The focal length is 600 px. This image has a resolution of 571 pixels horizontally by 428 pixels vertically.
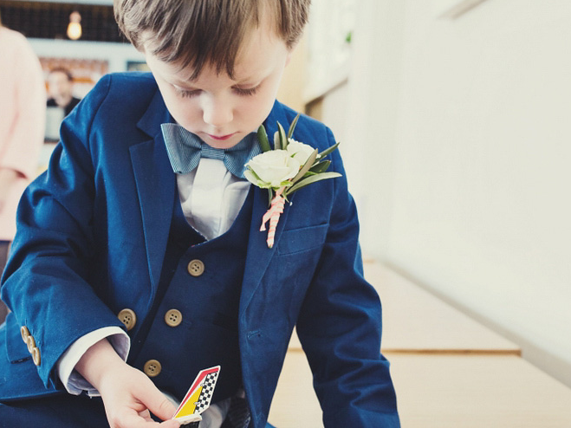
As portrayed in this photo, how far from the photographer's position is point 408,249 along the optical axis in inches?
85.0

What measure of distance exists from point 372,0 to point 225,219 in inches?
70.8

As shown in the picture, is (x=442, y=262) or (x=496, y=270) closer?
(x=496, y=270)

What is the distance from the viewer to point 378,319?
0.82 meters

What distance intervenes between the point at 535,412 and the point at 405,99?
1.51 m

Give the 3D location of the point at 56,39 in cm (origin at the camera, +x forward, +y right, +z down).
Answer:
(548, -209, -160)

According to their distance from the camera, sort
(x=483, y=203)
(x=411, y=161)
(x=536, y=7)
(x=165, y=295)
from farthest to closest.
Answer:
1. (x=411, y=161)
2. (x=483, y=203)
3. (x=536, y=7)
4. (x=165, y=295)

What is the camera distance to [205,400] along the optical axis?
633 mm

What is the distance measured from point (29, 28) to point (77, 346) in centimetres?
564

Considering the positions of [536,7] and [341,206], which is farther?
[536,7]

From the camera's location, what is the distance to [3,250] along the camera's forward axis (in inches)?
83.6

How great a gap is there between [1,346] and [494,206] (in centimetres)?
113

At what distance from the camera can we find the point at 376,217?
2413mm

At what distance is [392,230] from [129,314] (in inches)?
69.4

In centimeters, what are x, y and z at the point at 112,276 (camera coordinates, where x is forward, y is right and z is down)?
(76, -22, 8)

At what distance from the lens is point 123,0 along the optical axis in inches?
27.2

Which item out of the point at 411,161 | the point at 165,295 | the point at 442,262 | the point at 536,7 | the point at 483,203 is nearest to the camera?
the point at 165,295

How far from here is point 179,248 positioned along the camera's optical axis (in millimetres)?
774

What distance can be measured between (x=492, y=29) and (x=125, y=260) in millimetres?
1191

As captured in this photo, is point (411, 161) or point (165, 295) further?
point (411, 161)

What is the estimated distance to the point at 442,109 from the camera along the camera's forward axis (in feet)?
6.11

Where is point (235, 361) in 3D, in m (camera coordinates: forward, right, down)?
(0.81, -0.07, 0.20)

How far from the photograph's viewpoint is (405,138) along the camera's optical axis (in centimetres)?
224
